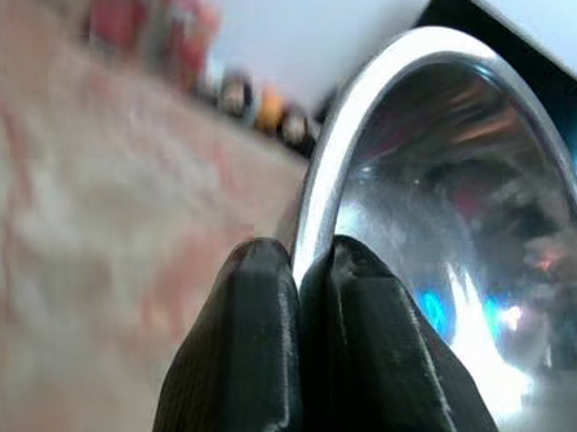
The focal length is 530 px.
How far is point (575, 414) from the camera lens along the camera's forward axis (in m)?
0.195

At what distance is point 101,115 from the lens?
1.883 feet

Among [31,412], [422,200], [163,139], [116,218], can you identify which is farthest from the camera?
[163,139]

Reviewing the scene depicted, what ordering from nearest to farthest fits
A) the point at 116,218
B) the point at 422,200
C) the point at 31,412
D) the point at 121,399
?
the point at 422,200 < the point at 31,412 < the point at 121,399 < the point at 116,218

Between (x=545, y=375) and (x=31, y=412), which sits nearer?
(x=545, y=375)

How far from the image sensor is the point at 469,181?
7.36 inches

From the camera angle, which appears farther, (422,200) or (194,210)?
(194,210)

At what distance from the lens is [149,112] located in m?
0.666

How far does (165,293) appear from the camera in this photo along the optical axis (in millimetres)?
380

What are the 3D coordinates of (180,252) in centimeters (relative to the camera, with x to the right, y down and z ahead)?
(-9.2, 3.1, 43.8)

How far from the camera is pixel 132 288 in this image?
36.3 centimetres

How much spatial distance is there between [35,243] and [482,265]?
28.1 cm

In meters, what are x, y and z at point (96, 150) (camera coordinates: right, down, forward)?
(-0.187, -0.064, 0.497)

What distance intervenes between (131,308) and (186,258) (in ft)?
0.317

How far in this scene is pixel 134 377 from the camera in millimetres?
300

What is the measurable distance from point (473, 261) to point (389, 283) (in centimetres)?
13.3

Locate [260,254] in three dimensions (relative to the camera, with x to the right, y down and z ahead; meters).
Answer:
(-0.004, 0.006, 0.080)

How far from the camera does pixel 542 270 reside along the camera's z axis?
0.203 m

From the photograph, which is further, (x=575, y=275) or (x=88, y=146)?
(x=88, y=146)

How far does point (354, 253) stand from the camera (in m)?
0.089

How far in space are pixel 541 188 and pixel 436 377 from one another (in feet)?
0.506

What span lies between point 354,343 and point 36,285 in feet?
0.964

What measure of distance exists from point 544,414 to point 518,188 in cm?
8.4
